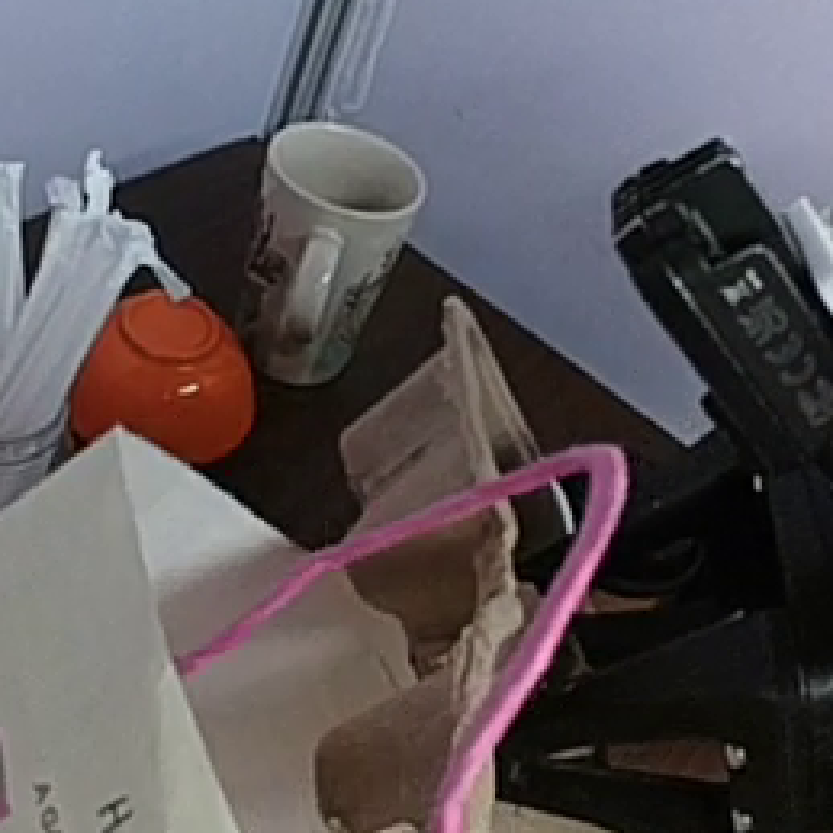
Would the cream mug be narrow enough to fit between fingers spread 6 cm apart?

Nope.

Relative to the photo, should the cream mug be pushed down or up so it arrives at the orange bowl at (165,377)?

Down.

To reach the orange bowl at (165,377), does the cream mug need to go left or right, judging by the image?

Left.

